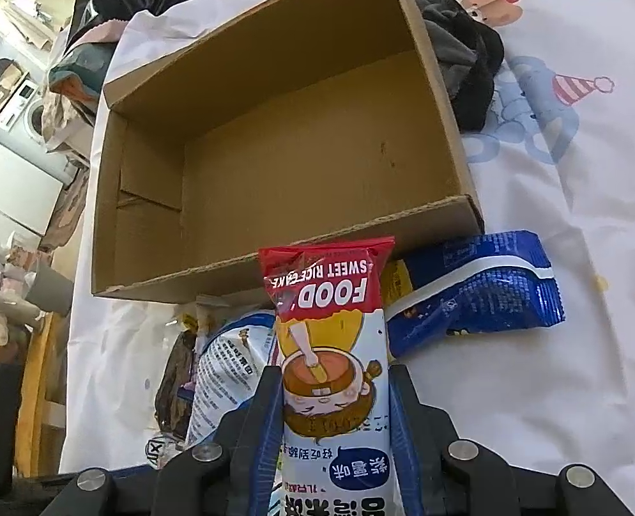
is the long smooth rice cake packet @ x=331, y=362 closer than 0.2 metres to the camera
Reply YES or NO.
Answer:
YES
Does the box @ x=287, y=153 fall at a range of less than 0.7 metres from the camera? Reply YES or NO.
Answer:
YES
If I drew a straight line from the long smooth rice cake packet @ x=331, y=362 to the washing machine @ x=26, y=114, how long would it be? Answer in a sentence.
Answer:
It comes to 3.128 metres.
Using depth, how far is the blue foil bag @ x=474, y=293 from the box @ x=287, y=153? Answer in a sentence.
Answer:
That's roughly 0.208 metres.
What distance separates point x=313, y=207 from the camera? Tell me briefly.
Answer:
Maybe 0.308 metres.
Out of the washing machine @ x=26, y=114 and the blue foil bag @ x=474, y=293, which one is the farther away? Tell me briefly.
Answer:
The washing machine, by depth.
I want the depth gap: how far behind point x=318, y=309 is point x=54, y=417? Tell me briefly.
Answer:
Roughly 1.102 metres.
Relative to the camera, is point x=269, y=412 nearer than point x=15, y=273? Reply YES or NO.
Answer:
YES
